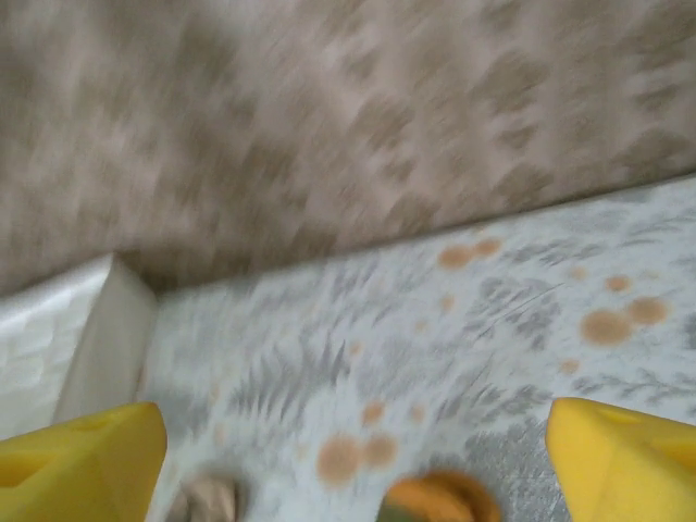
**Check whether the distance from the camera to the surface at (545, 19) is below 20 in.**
Yes

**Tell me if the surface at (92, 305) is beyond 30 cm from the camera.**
Yes

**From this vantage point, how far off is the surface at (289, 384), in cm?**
48.5

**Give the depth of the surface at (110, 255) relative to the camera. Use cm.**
66.3

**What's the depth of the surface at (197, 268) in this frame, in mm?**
669

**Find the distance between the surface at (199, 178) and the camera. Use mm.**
549

